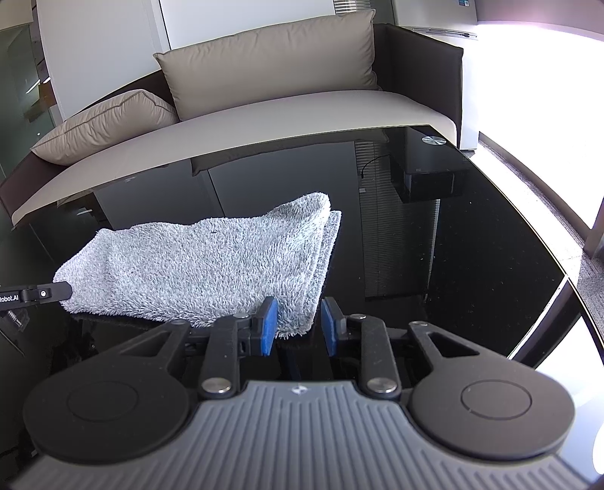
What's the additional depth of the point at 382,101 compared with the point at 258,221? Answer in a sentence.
It's 52.2 cm deeper.
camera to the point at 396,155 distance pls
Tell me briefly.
35.0 cm from the camera.
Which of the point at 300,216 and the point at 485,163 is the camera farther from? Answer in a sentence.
That would be the point at 485,163.
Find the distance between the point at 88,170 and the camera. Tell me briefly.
Depth: 87.2 cm.
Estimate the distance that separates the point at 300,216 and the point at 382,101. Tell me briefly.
~72.8 cm
